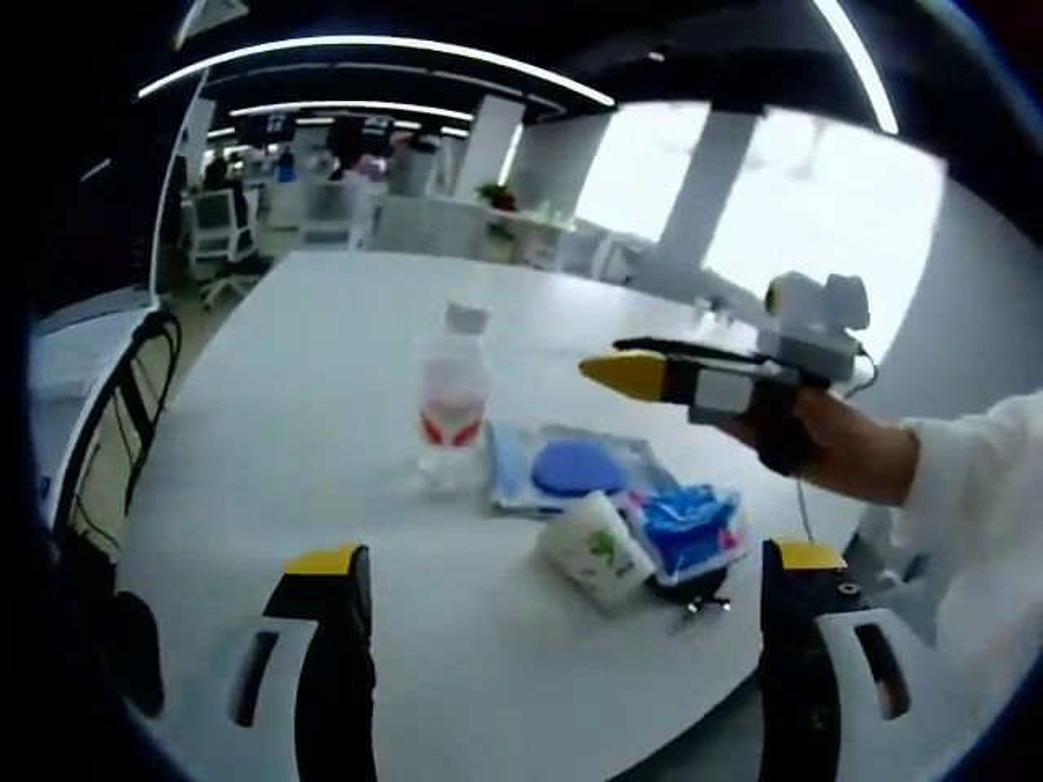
How wide is the bottle from the gripper's point of view? Use inches. Answer in JSON. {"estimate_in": 2.0}
How far do you reckon the bottle at column 453, row 373 is from the white cup at column 589, row 541? Use inches. Answer in JSON. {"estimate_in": 6.3}
